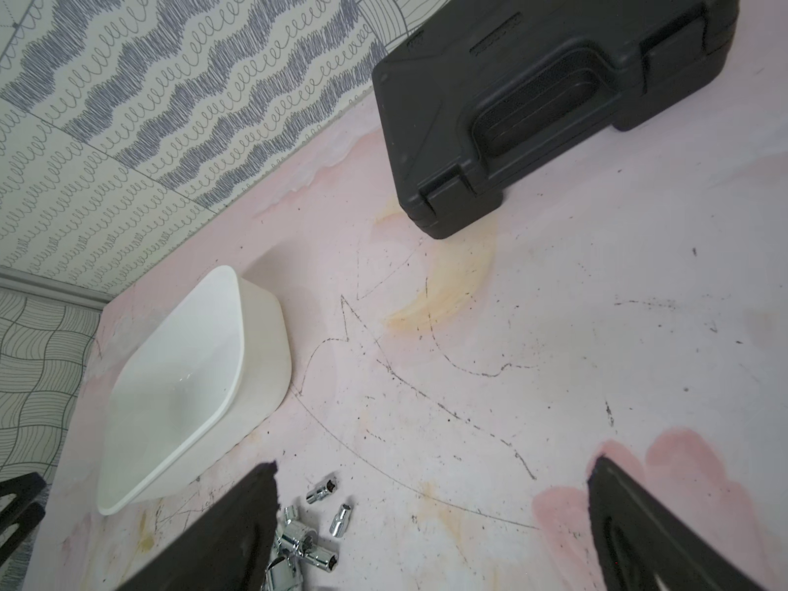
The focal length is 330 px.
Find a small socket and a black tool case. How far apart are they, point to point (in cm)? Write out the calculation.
Small socket: at (326, 487), depth ≈ 26.9 cm
Black tool case: at (510, 77), depth ≈ 23.8 cm
Difference in the image plane ≈ 32.5 cm
Depth difference = 26.9 - 23.8 = 3.1 cm
Total distance = sqrt(difference in the image plane^2 + depth difference^2) = sqrt(32.5^2 + 3.1^2) = 32.6 cm
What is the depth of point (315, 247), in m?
0.40
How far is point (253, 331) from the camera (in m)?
0.32
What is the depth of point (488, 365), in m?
0.24
